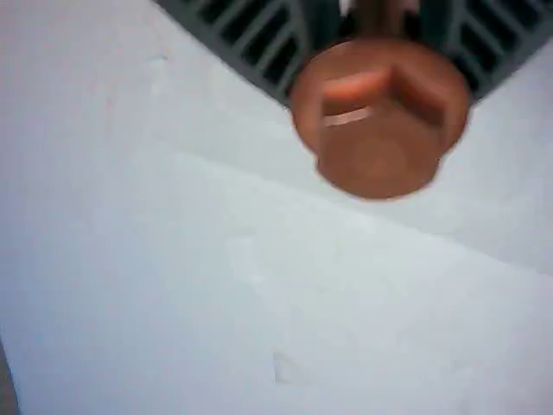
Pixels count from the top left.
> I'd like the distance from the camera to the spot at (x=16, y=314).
About 22.1cm from the camera.
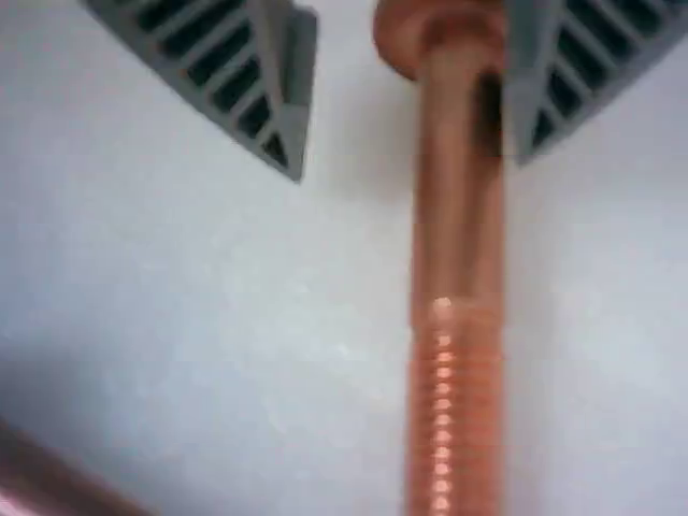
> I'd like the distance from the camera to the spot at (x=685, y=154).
About 13.1cm from the camera.
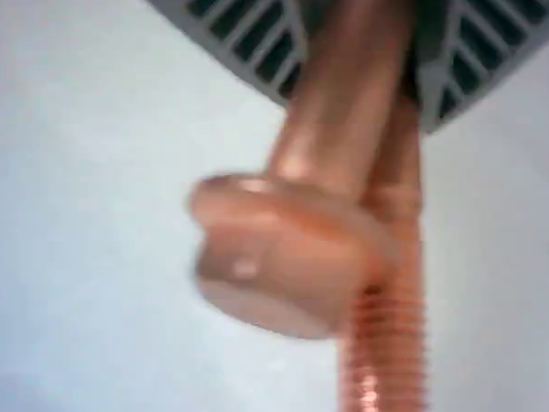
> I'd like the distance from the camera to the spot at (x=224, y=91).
About 13.0cm from the camera.
